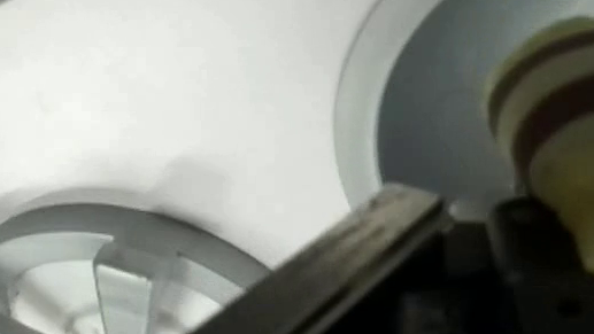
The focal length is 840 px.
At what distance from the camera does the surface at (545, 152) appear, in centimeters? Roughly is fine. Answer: 13
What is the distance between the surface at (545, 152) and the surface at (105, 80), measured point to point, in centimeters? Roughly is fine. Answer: 14
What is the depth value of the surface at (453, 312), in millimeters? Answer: 121
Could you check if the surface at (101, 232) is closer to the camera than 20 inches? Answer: Yes.
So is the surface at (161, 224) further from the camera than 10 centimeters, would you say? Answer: Yes.
